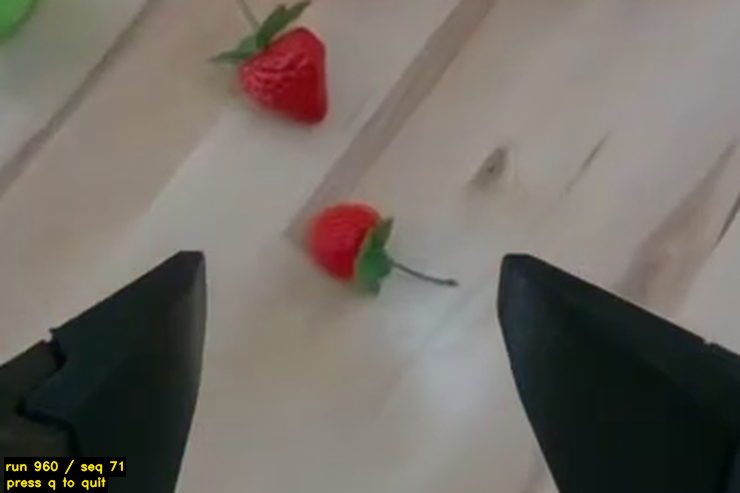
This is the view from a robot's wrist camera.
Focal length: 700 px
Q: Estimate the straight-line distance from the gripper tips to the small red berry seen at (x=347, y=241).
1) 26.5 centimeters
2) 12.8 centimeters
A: 2) 12.8 centimeters
